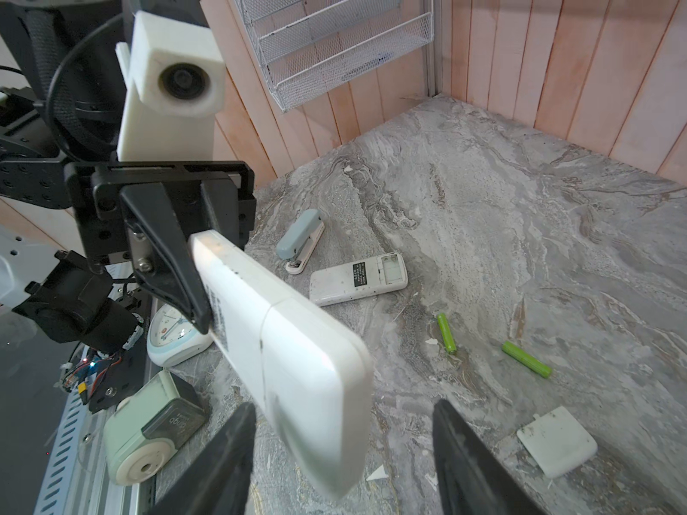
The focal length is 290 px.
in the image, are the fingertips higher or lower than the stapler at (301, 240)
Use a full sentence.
In the image, the fingertips appear lower than the stapler at (301, 240).
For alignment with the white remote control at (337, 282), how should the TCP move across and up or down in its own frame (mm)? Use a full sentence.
To center the white remote control at (337, 282) on the tool axis, the gripper moves 3 mm left and 124 mm down.
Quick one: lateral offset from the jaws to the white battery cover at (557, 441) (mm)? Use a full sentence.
The off-center distance of the white battery cover at (557, 441) from the gripper centerline is 179 mm right.
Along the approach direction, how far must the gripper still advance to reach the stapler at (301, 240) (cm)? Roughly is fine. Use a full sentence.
Measured along the approach axis, the fingertips are short of the stapler at (301, 240) by 34 cm.
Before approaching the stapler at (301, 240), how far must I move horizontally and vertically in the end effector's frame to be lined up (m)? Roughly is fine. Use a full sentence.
The in-plane displacement from the gripper axis to the stapler at (301, 240) amounts to 0.06 m left and 0.10 m down.
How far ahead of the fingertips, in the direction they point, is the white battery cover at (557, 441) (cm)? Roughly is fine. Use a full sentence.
To be level with the white battery cover at (557, 441), the gripper must still advance 8 cm.
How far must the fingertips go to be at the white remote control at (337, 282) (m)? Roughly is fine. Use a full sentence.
Distance from the claw tips to the white remote control at (337, 282) is estimated at 0.30 m.
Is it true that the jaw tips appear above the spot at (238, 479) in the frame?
Yes.
